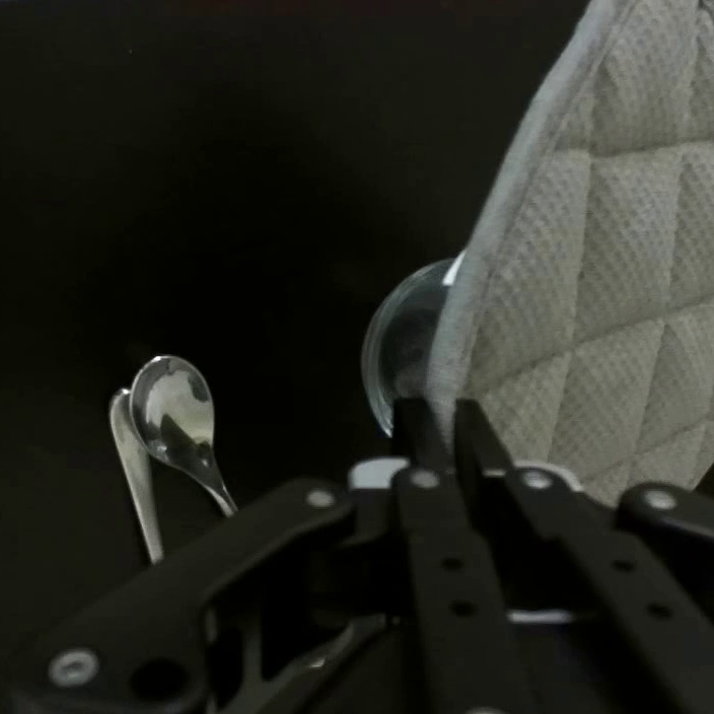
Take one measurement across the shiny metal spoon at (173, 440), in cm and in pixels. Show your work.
True size ≈ 2.9 cm
Edges: (145, 447), (213, 431)
Size in pixels = √((213 - 145)² + (447 - 431)²) = 70 px
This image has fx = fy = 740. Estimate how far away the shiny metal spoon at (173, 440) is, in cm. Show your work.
Depth = focal length · true size / size in pixels = 740 · 2.9 / 70 = 30.7 cm
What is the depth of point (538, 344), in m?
0.196
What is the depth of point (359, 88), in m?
0.326
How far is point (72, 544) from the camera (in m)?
0.286
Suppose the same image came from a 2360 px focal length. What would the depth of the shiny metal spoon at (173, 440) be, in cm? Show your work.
Depth = focal length · true size / size in pixels = 2360 · 2.9 / 70 = 97.8 cm
